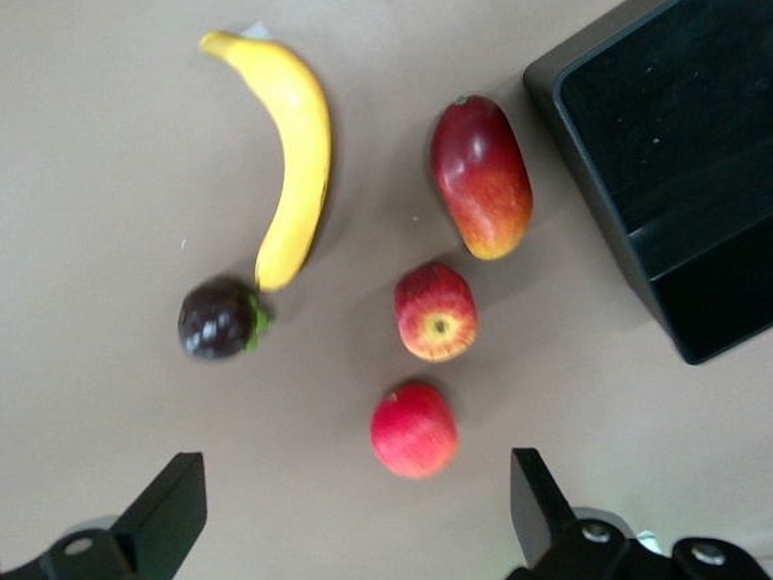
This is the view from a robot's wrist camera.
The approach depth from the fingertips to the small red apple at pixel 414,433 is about 10.3 in.
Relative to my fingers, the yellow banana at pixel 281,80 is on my left.
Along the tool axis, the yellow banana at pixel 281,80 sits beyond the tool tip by 7.6 in.
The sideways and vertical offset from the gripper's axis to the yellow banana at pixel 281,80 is 2.5 in to the left and 6.6 in up.
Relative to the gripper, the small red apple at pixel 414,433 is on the right.
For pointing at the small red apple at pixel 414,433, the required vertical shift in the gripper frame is down.
